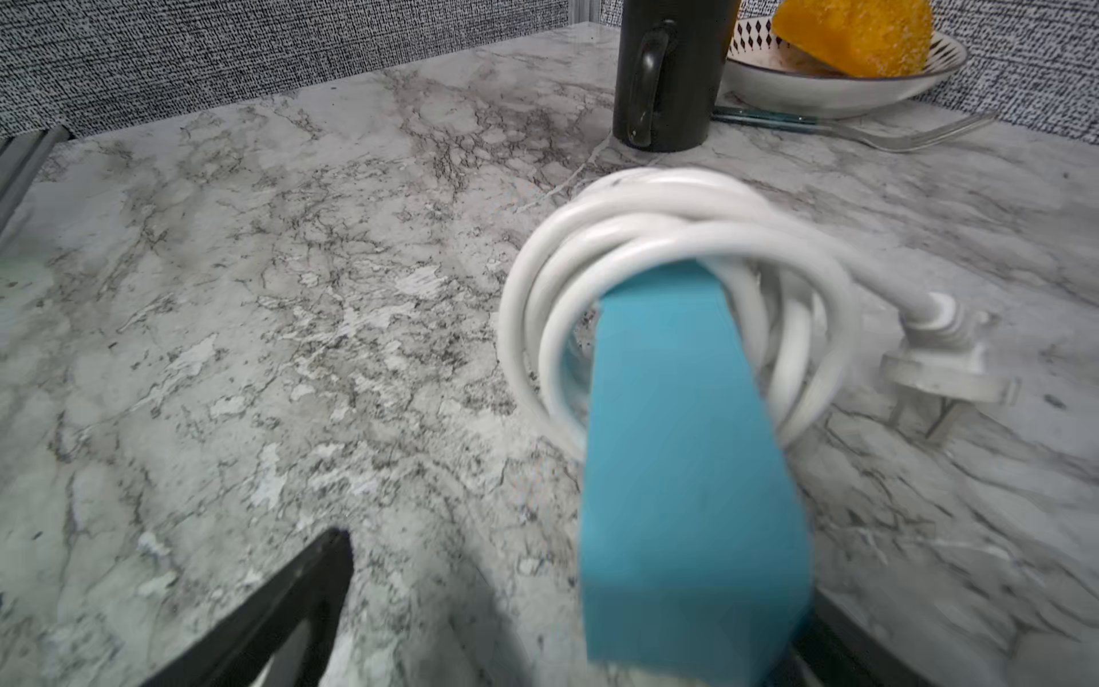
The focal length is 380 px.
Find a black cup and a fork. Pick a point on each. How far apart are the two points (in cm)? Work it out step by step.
Black cup: pixel (673, 44), depth ≈ 26.3 cm
Fork: pixel (757, 118), depth ≈ 34.3 cm
Gap across the image ≈ 10.4 cm
Depth gap = 34.3 - 26.3 = 8.0 cm
Distance = sqrt(gap across the image^2 + depth gap^2) = sqrt(10.4^2 + 8.0^2) = 13.1 cm
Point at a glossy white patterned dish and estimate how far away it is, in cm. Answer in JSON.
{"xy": [803, 89], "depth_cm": 31.8}
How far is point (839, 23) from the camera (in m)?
0.316
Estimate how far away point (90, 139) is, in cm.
41.2
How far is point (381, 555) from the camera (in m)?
0.129
